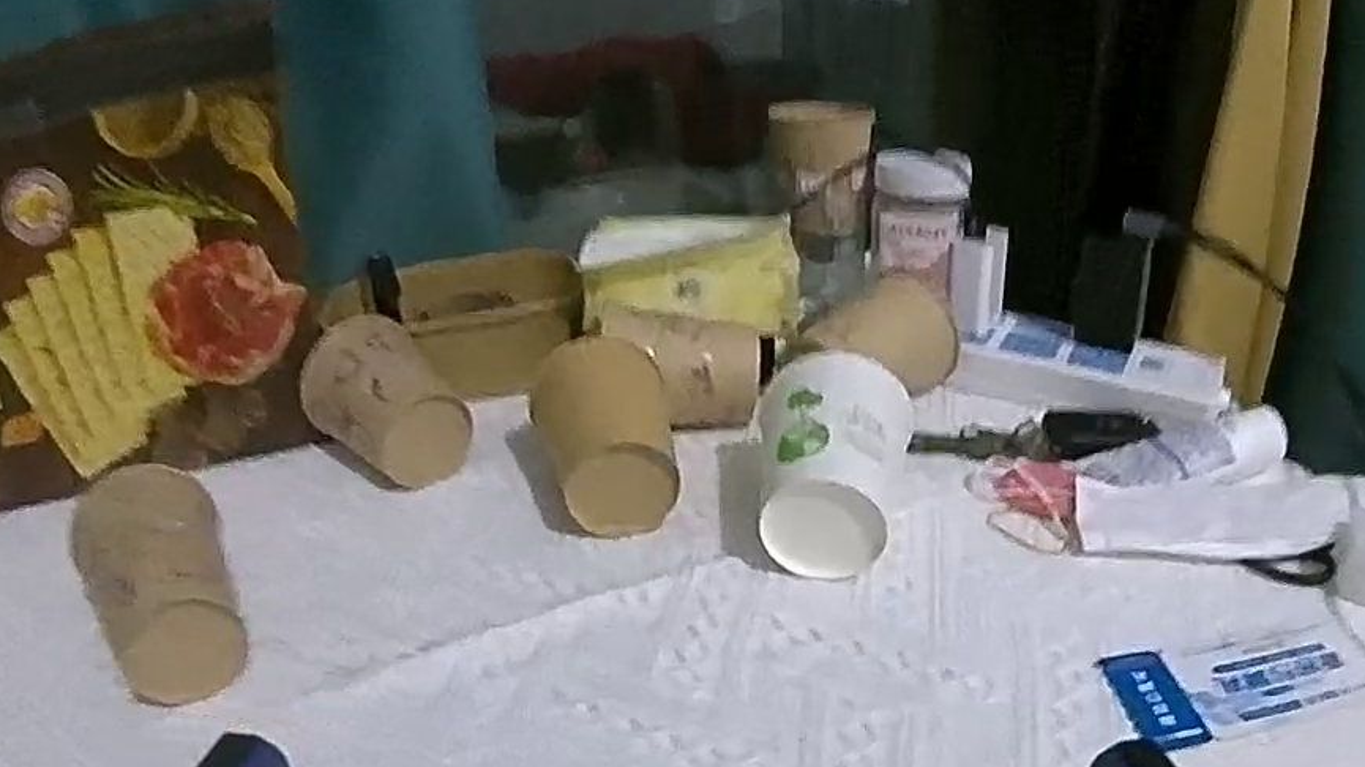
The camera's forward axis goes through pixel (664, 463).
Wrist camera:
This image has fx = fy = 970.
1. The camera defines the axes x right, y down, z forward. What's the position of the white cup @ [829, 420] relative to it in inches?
(2.5, -0.7, 16.0)
